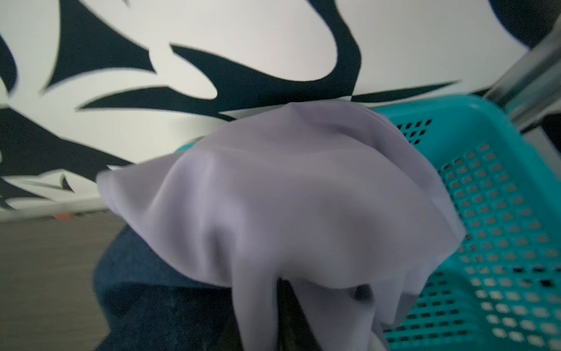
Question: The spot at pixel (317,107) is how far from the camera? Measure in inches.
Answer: 7.3 in

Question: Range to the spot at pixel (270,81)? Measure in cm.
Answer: 18.3 cm

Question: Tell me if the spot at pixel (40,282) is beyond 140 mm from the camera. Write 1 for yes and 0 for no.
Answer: 1

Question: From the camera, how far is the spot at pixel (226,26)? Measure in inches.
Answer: 5.6 in

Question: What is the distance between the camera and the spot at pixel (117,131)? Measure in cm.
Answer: 22.7 cm

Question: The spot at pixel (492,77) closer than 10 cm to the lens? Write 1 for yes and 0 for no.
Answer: 0

